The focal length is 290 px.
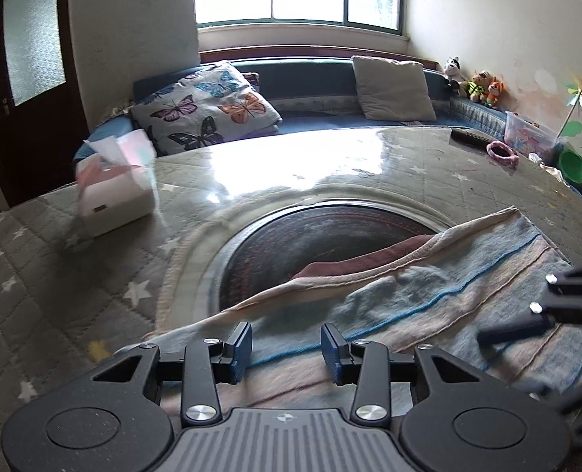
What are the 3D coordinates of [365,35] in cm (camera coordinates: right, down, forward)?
(69.8, -191.4, 222.0)

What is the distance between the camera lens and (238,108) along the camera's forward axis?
130.5 centimetres

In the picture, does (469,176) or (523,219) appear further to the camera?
(469,176)

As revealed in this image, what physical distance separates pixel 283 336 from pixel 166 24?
1.880 meters

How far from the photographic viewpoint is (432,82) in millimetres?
1857

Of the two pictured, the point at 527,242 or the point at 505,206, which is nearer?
the point at 527,242

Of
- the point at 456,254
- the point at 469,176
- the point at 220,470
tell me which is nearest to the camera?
the point at 220,470

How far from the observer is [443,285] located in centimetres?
21.5

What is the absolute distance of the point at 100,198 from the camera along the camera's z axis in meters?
0.253

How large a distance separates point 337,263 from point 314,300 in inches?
1.84

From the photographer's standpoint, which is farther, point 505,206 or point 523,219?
point 505,206

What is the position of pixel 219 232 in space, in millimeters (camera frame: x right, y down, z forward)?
(-68, -4, 273)

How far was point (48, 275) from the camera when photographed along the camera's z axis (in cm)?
22.1

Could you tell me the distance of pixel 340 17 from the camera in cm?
216.9

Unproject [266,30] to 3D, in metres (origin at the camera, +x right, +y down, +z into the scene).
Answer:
(-0.189, -1.692, 1.959)

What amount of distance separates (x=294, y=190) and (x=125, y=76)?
1.691 metres

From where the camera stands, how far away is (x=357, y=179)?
35.6 cm

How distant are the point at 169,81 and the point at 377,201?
154.5 centimetres

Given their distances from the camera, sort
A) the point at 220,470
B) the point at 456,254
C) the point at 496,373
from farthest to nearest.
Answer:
the point at 456,254
the point at 496,373
the point at 220,470

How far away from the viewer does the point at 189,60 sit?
1.470 metres

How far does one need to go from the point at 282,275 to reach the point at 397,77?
1979 millimetres

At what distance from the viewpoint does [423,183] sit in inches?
14.01

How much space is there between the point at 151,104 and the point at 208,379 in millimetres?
1488
